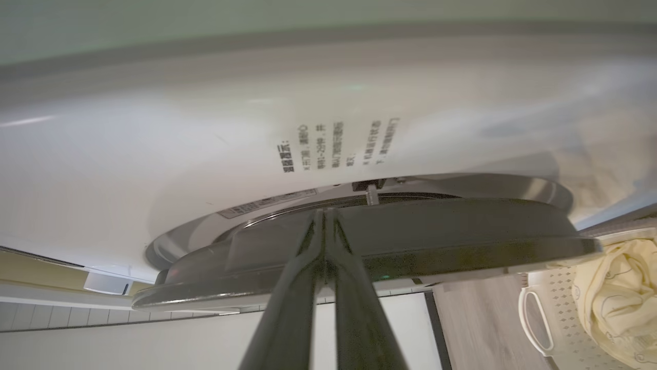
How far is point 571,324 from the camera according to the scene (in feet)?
1.262

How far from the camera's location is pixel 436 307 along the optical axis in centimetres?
111.9

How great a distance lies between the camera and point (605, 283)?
345 millimetres

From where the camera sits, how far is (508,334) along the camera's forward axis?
25.89 inches

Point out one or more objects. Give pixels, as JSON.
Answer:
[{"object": "door", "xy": [436, 231]}]

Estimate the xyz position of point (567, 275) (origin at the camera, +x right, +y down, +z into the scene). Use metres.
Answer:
(0.401, 0.150, 0.401)

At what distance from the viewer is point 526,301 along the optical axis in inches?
16.49

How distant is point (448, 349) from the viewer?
1009mm

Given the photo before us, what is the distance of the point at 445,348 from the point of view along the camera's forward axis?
1.025 meters

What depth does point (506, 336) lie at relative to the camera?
65.9 centimetres

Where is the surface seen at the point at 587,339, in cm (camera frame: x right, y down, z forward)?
(40.3, 23.9, 36.0)
